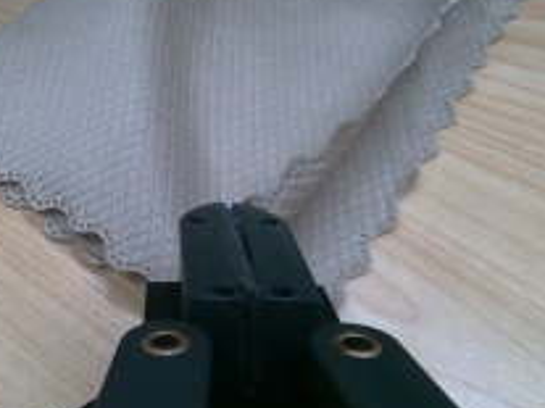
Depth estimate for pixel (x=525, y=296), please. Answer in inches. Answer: about 5.2 inches
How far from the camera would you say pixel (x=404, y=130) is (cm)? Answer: about 15.9 centimetres
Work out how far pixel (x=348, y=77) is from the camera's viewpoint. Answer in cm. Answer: about 17.0 centimetres
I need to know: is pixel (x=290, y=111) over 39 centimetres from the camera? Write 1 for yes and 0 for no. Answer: 0
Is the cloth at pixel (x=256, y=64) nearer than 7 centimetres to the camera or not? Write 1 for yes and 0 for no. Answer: 0
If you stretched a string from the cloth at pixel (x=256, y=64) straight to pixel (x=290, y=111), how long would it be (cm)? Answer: about 2.1 centimetres
